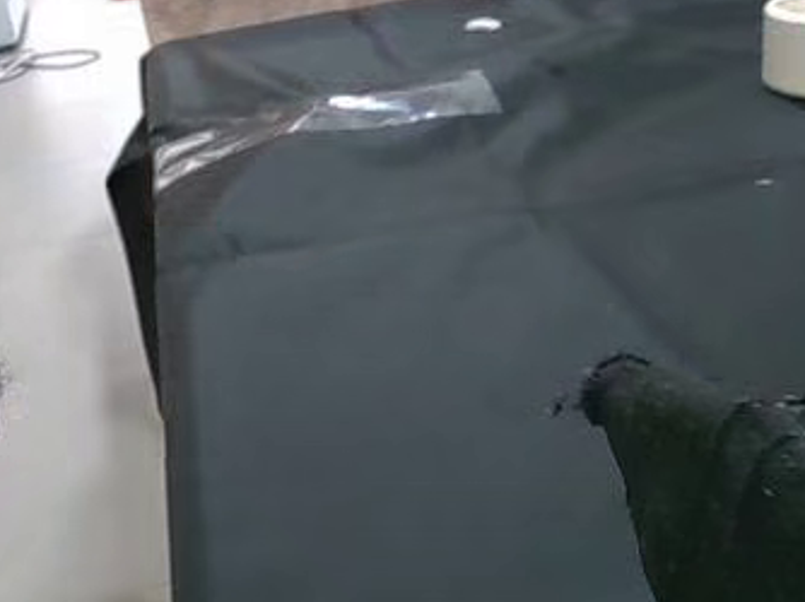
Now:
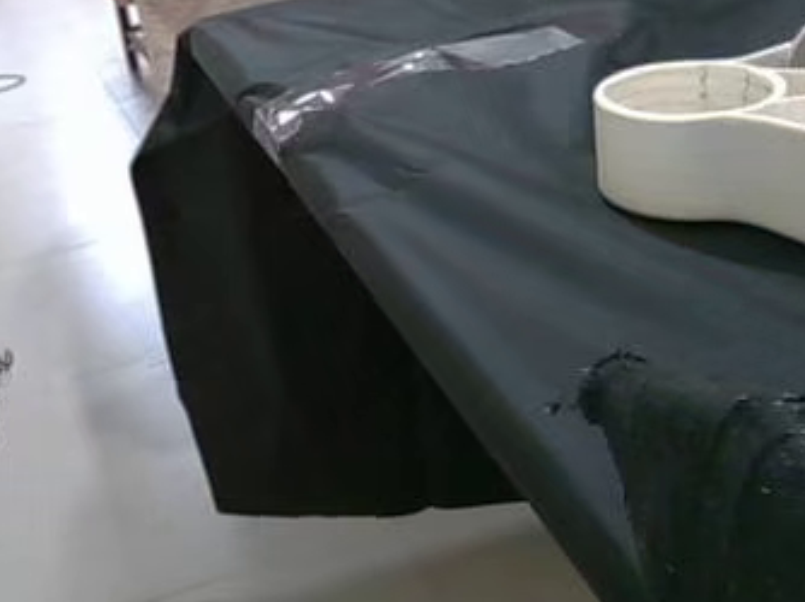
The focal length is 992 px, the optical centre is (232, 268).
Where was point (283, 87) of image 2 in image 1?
[187, 131]
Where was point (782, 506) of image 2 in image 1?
on the gripper
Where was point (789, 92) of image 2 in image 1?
moved
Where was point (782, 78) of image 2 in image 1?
moved
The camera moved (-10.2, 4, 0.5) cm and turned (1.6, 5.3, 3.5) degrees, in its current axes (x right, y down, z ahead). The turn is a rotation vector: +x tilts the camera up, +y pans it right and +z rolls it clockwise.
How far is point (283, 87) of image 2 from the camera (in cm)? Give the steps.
In image 1: (187, 131)
Lens distortion: small
Corrected for the turn = (187, 131) rotated by (-1.6, -5.3, -3.5) degrees = (87, 164)
Shift in x = 87 - 283 = -196 px
Pixels from centre = 87 - 232 = -145 px
Depth = (focal length × move right - pixels from centre × move ahead) / shift = (992 × (-10.2) - (-145) × 0.5) / (-196) = (-10118.4 - (-72.5)) / (-196) = -10045.9 / (-196) = 51.3 cm
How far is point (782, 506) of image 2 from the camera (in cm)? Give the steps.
In image 1: it moves with the camera, so can't triangulate
Depth by eye ≈ 7.3 cm
